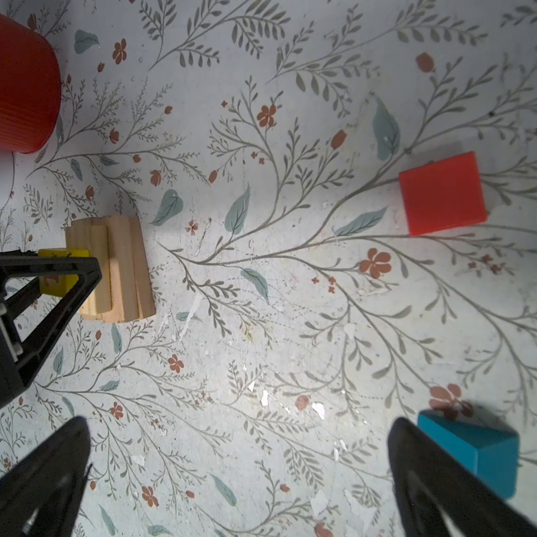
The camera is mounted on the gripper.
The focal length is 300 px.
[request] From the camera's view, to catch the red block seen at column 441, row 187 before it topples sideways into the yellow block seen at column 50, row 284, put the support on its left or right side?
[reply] Left.
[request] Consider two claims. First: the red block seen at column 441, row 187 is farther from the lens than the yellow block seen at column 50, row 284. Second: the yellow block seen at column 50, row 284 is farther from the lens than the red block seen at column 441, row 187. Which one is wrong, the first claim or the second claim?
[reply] The first claim.
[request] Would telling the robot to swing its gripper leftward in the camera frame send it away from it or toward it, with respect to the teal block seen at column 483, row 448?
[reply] Away from it.
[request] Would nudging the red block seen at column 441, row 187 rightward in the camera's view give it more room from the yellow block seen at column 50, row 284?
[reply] Yes.
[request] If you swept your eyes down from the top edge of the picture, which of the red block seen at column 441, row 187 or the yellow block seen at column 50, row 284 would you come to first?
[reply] The red block.
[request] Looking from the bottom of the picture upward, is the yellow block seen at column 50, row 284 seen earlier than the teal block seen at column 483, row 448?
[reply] No.
